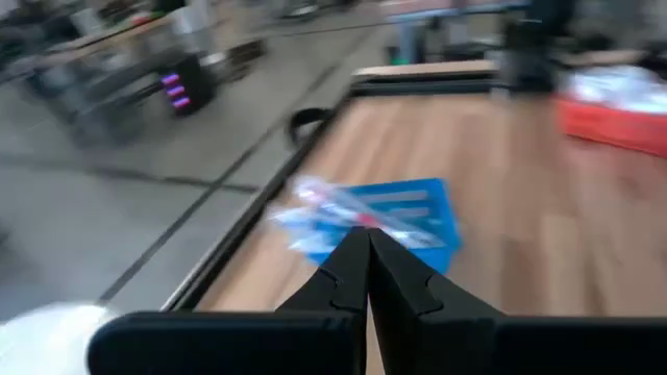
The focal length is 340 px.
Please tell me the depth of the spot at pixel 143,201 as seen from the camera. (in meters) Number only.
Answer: 2.30
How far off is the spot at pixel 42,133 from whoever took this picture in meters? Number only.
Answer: 3.86
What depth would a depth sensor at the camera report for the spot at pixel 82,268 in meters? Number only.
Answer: 1.86
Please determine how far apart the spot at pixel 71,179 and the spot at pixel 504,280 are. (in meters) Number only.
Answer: 3.44
